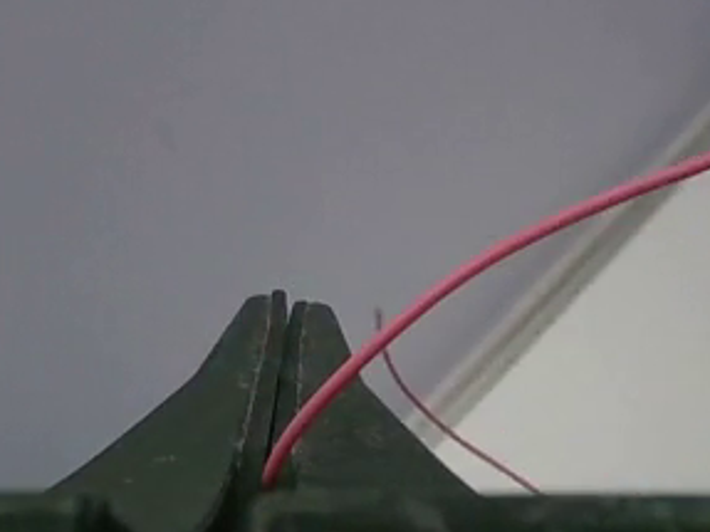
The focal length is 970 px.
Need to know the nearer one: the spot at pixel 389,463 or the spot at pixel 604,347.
The spot at pixel 389,463
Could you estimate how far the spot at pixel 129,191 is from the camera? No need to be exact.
0.57 m
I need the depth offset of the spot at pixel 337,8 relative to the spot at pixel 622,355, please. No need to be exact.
-0.13 m
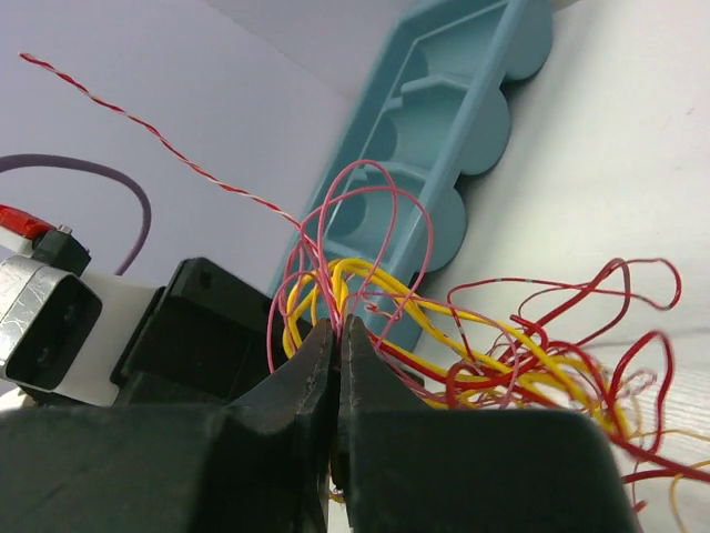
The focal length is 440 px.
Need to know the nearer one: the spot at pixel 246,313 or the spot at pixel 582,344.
The spot at pixel 246,313
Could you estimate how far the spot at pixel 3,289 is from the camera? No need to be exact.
0.16 m
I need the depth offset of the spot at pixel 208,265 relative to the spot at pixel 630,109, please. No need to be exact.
-0.18 m
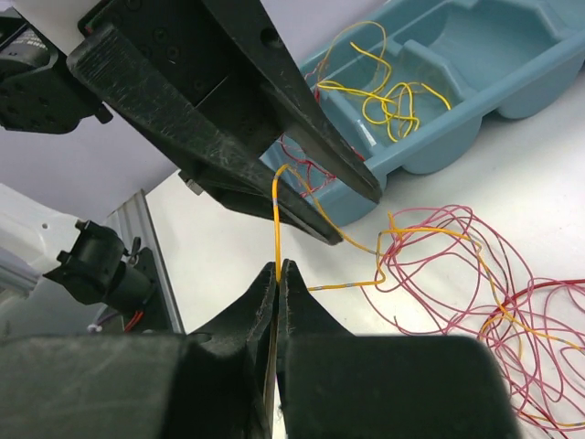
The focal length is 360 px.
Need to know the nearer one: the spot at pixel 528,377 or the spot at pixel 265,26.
The spot at pixel 265,26
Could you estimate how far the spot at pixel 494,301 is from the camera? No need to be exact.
0.32 m
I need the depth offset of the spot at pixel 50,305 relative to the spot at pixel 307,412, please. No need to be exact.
0.63 m
